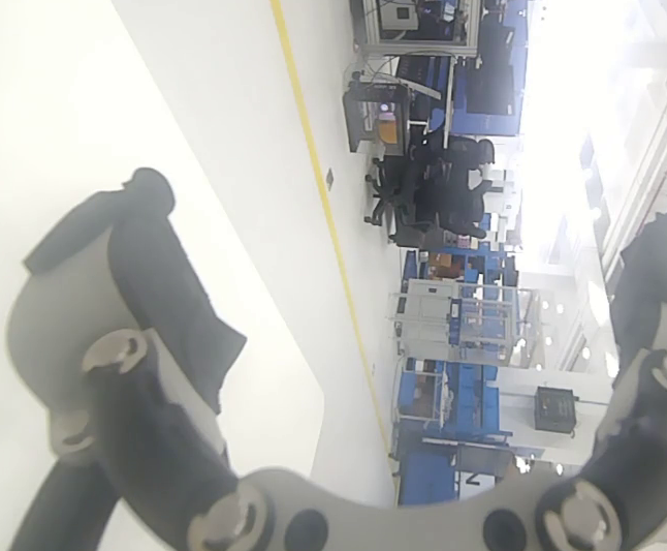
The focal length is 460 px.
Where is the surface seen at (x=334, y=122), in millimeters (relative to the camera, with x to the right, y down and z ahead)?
(33, -1039, 2991)

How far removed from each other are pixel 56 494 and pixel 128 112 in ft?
1.270

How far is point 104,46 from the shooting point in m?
0.389

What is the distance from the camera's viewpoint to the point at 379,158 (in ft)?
13.443

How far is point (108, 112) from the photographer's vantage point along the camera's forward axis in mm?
398

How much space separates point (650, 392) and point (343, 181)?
3367 millimetres

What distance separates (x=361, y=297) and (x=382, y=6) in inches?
94.01

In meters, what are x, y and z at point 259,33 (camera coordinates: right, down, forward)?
(-0.285, -1.006, 1.847)

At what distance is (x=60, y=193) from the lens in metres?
0.365

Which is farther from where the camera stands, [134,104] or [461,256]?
[461,256]

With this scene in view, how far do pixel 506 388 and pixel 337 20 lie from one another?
191.95 inches

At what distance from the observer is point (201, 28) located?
4.988ft

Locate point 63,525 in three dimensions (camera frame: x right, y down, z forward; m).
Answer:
(-0.043, 0.040, 0.095)

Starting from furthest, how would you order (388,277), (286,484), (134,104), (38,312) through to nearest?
(388,277) > (134,104) > (38,312) > (286,484)

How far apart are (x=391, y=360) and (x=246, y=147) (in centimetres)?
441.2

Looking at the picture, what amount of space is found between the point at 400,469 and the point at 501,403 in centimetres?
156.1

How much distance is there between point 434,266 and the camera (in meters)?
6.199

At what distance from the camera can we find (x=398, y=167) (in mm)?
3901

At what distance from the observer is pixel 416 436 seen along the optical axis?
6.064 meters

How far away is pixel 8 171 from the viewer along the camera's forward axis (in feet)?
1.080

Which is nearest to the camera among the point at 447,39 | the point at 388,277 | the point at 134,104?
the point at 134,104

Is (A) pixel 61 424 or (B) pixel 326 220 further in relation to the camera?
(B) pixel 326 220

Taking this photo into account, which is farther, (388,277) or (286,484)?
(388,277)
